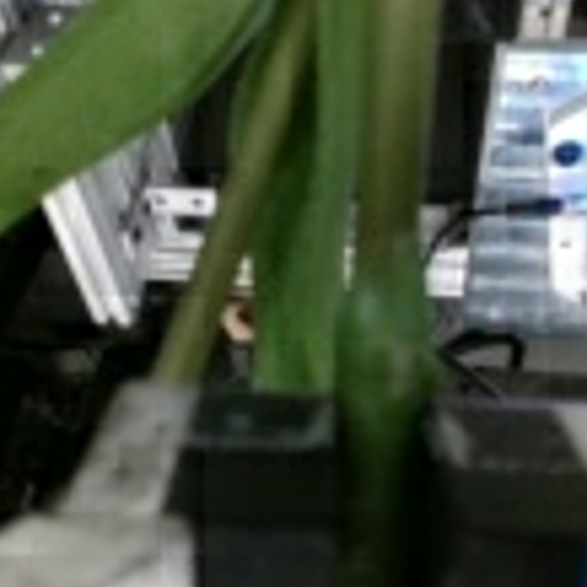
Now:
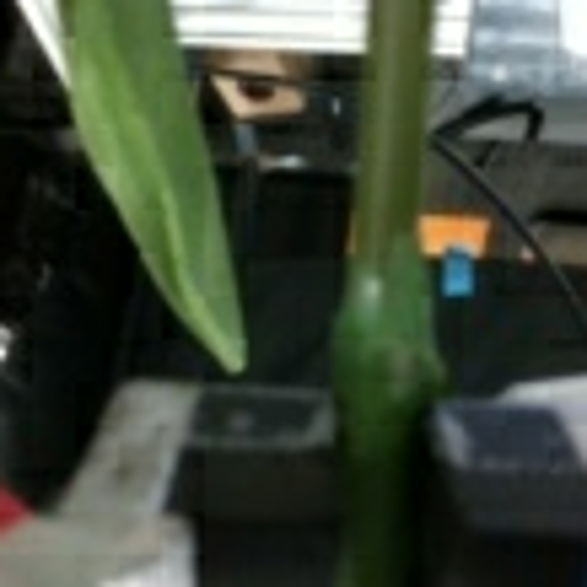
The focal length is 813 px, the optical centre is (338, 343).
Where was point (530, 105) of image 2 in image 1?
[511, 336]
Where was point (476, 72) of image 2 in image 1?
[472, 311]
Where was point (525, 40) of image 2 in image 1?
[517, 285]
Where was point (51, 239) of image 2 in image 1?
[39, 457]
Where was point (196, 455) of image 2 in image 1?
on the gripper
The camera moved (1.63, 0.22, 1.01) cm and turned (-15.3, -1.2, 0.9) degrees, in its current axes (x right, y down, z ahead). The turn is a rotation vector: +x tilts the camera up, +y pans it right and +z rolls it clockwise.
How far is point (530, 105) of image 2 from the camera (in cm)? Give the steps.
Same point in image 1: (511, 336)
Lens distortion: small
With the camera's turn undone = (511, 336) rotated by (15.3, 1.2, -0.9) degrees = (534, 109)
Parallax in x = 534 - 530 = 4 px, too small to triangulate
Estimated depth ≈ 156.5 cm
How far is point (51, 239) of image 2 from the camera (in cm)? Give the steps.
Same point in image 1: (39, 457)
Lens distortion: small
With the camera's turn undone = (39, 457) rotated by (15.3, 1.2, -0.9) degrees = (59, 243)
Parallax in x = 59 - 51 = 8 px, too small to triangulate
Estimated depth ≈ 199.0 cm
